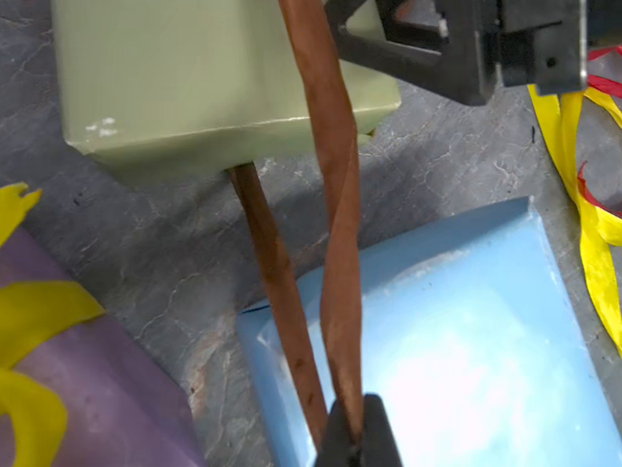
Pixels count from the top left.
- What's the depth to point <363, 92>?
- 162 mm
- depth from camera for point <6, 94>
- 192 mm
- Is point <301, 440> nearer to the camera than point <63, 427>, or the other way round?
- point <63, 427>
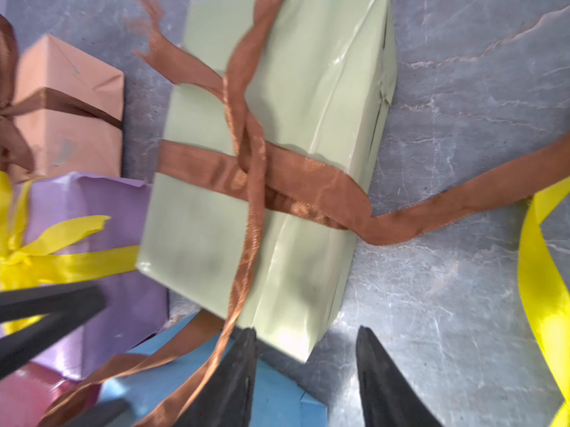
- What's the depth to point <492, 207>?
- 131 mm
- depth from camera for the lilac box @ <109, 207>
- 201 mm
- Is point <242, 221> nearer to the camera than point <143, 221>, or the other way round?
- point <242, 221>
